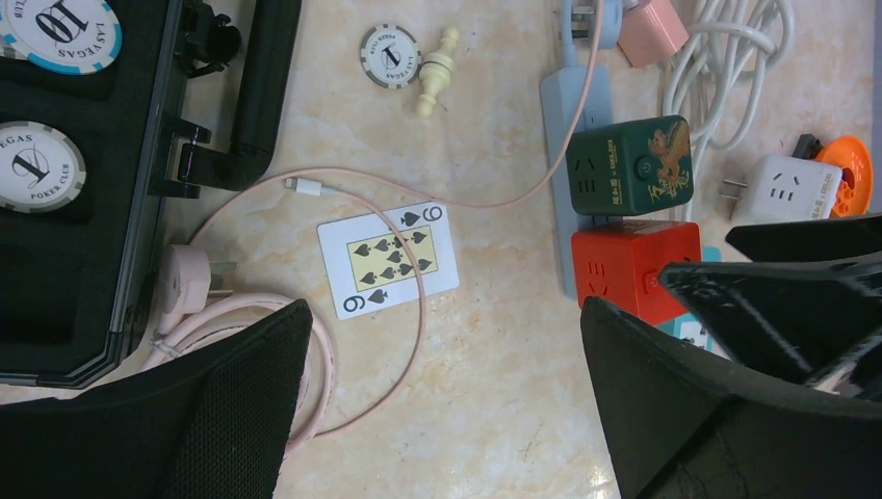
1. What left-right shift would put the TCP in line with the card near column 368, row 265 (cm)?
5.2 centimeters left, more or less.
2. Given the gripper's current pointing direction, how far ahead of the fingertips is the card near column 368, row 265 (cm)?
About 10.1 centimeters along the axis.
